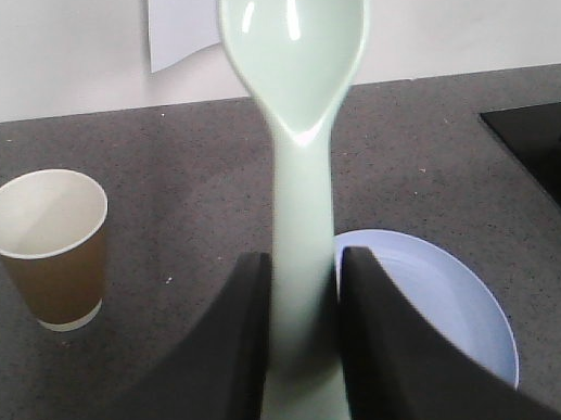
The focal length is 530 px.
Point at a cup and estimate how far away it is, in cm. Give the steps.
Pixel: (42, 223)
Edge pixels: (17, 177), (101, 301)
Apparent span = sqrt((101 - 17)^2 + (301 - 177)^2) = 150 px
Actual span ≈ 13.2 cm
Distance = focal length * actual span / apparent span = 530 * 13.2 / 150 = 46.6 cm
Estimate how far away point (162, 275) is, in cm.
53.5
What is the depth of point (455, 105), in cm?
82.2
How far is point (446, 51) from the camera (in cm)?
84.7
